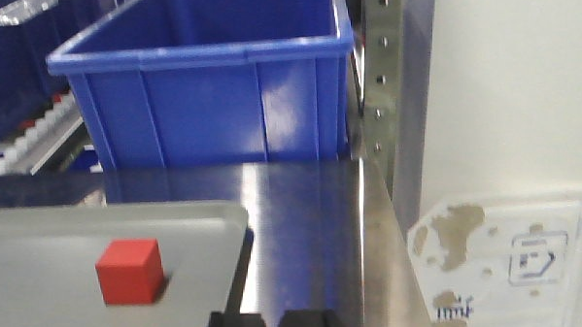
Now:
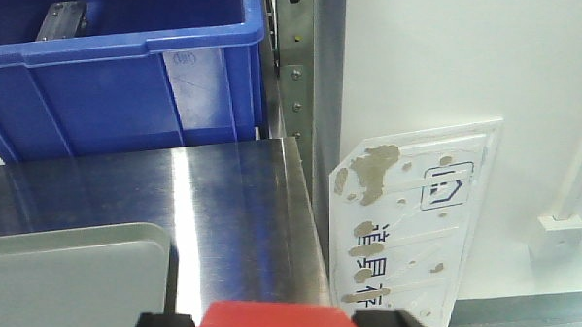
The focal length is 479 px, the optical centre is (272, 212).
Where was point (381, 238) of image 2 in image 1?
[464, 313]
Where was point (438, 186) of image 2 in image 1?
[528, 258]
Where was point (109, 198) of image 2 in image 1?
[193, 193]
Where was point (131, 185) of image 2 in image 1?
[215, 185]
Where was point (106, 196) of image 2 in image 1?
[190, 192]
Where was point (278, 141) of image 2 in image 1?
[360, 157]
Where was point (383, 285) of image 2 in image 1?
out of view
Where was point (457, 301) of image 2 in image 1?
out of view
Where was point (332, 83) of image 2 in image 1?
[414, 141]
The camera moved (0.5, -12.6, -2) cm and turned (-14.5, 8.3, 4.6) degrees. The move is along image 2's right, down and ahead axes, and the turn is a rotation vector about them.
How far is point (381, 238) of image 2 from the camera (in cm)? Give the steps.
In image 1: (464, 313)
Lens distortion: small
Without the rotation = (464, 313) rotated by (14.5, -8.3, -4.6) degrees = (387, 176)
Parallax in y = 176 - 238 = -62 px
Pixels from centre = 176 - 212 = -36 px
Depth = (focal length · move down - pixels from centre · move ahead) / parallax = (479 · (-12.6) - (-36) · (-2)) / (-62) = (-6035.4 - 72) / (-62) = -6107.4 / (-62) = 98.5 cm
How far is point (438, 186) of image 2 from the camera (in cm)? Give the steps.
In image 1: (528, 258)
Lens distortion: small
Without the rotation = (528, 258) rotated by (14.5, -8.3, -4.6) degrees = (445, 120)
Parallax in y = 120 - 186 = -66 px
Pixels from centre = 120 - 212 = -92 px
Depth = (focal length · move down - pixels from centre · move ahead) / parallax = (479 · (-12.6) - (-92) · (-2)) / (-66) = (-6035.4 - 184) / (-66) = -6219.4 / (-66) = 94.2 cm
